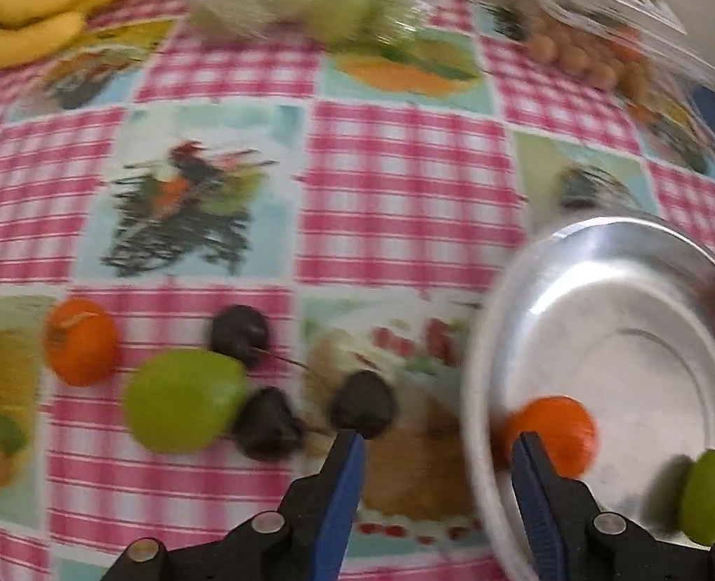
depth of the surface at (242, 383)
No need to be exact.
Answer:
15 cm
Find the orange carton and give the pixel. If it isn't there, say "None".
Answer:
None
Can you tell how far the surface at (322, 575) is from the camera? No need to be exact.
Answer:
6 cm
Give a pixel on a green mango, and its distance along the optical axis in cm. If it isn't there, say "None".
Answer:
(185, 399), 14 cm
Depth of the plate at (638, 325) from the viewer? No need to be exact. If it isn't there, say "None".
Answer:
21 cm
